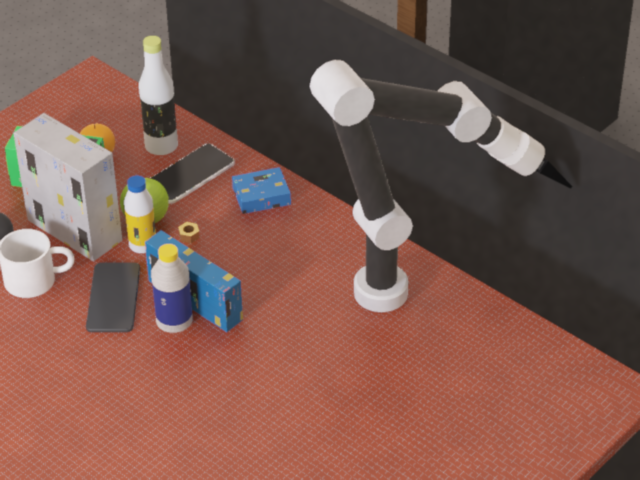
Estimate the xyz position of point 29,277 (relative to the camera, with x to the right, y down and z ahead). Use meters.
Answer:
(-0.475, 0.061, 2.865)

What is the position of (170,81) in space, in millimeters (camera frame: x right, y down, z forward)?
(-263, -278, 3081)

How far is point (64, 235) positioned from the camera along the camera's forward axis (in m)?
2.975

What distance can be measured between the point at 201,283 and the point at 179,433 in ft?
0.858

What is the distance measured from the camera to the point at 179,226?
2.994 metres

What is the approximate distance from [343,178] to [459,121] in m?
0.686

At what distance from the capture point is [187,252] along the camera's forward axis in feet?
9.313

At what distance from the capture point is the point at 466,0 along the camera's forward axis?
403.4 cm

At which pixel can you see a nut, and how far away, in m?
[186, 234], 2.979 m

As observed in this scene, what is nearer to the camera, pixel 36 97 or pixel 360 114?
pixel 360 114

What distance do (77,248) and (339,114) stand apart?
2.118ft

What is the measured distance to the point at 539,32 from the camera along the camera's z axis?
13.532ft

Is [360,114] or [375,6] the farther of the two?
[375,6]

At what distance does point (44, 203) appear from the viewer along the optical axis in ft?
9.717

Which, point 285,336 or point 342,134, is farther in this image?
point 285,336

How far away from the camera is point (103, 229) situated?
9.636 ft

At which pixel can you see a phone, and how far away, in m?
(193, 171), 3.114 m

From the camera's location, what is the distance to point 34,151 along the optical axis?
9.479 feet

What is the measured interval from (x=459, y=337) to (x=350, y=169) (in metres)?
0.351
